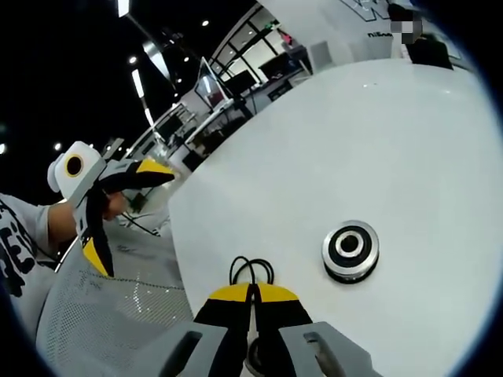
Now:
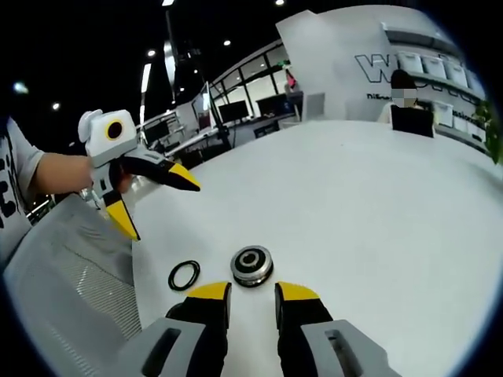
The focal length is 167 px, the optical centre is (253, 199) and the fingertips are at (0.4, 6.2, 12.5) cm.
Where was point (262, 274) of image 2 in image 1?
[369, 267]
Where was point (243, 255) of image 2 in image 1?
[338, 240]
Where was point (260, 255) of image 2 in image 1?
[364, 239]
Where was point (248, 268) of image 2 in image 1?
[352, 259]
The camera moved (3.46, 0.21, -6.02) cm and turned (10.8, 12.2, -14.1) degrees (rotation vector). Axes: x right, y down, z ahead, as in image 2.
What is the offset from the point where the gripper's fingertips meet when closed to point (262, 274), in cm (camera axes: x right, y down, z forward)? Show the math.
Match in image 1: (369, 267)
Lens distortion: too large to triangulate
Depth ≈ 14.4 cm
Right of the camera ≈ 0.9 cm
Down from the camera ≈ 7.0 cm
From the fingertips = (right, down, depth) − fingertips = (0.9, 7.0, 14.4) − (0.4, 6.2, 12.5) = (0.5, 0.8, 1.9) cm
Would the fingertips close on that exact spot? no
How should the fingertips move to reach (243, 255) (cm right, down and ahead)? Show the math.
Match in image 1: (338, 240)
Lens distortion: too large to triangulate
Depth ≈ 16.2 cm
Right of the camera ≈ -1.0 cm
Down from the camera ≈ 5.6 cm
From the fingertips = (right, down, depth) − fingertips = (-1.0, 5.6, 16.2) − (0.4, 6.2, 12.5) = (-1.4, -0.6, 3.7) cm
Would the fingertips close on that exact spot? no
